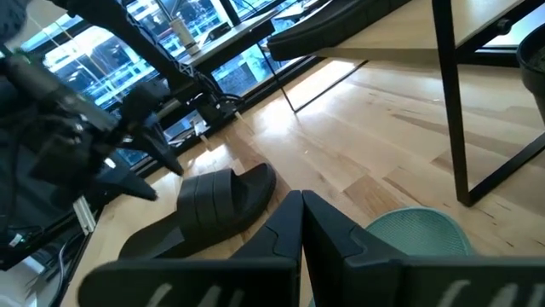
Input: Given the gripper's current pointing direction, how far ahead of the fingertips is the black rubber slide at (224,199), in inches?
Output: 8.4 in
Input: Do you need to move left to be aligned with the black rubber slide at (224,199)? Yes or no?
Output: yes
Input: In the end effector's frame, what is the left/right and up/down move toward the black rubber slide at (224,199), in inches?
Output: 3.1 in to the left, then 4.8 in down
